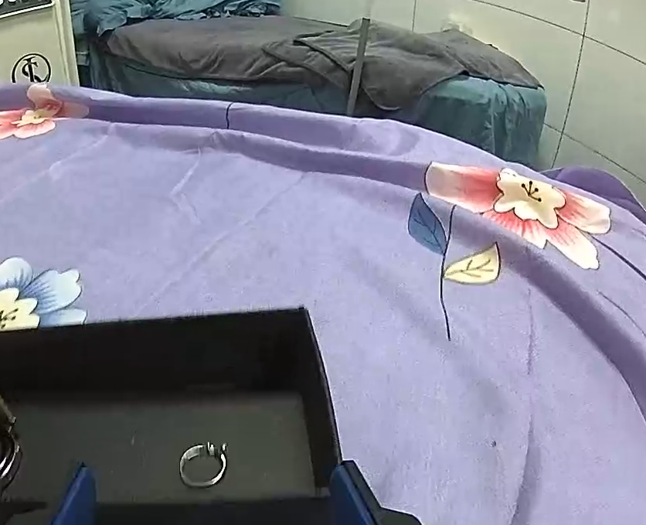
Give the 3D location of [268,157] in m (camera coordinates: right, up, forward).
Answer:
(-0.048, 0.100, 0.444)

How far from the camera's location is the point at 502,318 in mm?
266

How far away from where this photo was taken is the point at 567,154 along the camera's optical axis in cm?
122.9

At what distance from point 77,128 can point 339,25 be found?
1372 mm

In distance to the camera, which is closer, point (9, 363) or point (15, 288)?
point (9, 363)

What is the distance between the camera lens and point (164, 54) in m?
1.29

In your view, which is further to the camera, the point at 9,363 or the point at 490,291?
the point at 490,291

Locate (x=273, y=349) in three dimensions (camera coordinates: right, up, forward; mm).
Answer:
(-22, -39, 212)

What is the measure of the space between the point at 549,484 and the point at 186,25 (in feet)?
5.46

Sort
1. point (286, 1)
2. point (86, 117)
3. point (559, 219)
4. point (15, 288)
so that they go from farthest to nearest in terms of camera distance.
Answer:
point (286, 1) → point (86, 117) → point (559, 219) → point (15, 288)

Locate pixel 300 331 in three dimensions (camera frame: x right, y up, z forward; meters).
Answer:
(-0.009, -0.030, 0.204)

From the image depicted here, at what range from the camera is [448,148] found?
1.495ft

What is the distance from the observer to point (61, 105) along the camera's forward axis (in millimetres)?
560

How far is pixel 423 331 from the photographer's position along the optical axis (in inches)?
10.05

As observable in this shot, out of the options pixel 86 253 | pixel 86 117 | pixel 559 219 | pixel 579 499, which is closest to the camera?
pixel 579 499

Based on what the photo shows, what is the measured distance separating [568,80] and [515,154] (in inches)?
16.22

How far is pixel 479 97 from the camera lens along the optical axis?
2.774ft

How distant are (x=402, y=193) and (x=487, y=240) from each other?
83 millimetres

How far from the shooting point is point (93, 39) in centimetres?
154.7

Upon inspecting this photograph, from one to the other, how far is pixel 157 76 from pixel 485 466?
4.700 feet

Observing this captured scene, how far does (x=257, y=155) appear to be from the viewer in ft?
1.47

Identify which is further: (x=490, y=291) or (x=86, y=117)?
(x=86, y=117)

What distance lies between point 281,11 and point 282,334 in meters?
2.00
